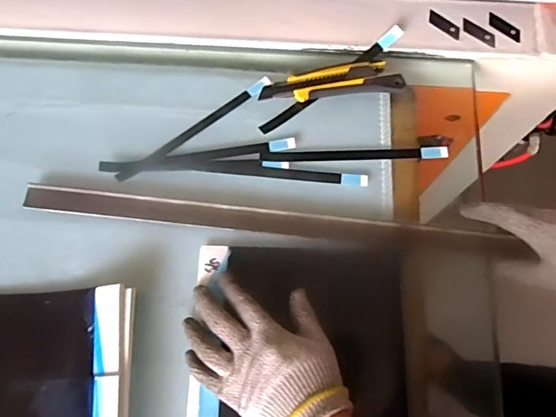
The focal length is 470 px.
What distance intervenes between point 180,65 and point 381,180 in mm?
279

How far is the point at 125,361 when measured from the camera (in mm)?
427

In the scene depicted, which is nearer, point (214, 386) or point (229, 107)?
point (214, 386)

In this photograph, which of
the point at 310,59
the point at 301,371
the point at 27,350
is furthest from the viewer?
the point at 310,59

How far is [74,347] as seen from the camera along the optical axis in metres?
0.448

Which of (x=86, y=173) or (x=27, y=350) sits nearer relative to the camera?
(x=27, y=350)

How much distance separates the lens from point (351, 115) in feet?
1.758

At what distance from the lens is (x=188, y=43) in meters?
0.560

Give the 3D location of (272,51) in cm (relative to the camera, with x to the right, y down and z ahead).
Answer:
(-0.6, -18.7, 56.1)

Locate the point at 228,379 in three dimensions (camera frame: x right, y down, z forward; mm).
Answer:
(-44, 150, 414)

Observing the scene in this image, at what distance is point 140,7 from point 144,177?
205 mm

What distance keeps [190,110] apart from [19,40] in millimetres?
230

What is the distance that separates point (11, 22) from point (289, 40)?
0.327 metres

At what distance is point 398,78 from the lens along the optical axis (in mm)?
528

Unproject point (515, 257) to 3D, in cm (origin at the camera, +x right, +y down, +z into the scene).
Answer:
(22.4, 4.6, 44.4)

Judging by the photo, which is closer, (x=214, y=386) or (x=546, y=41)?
(x=214, y=386)

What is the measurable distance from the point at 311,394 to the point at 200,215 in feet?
0.685

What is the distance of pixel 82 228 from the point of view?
19.30 inches

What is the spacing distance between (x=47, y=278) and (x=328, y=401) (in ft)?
0.990

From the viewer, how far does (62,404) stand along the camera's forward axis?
0.428 metres

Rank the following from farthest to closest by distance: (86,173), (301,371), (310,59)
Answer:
(310,59), (86,173), (301,371)

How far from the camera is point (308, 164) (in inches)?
20.11

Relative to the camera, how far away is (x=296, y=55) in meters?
0.562
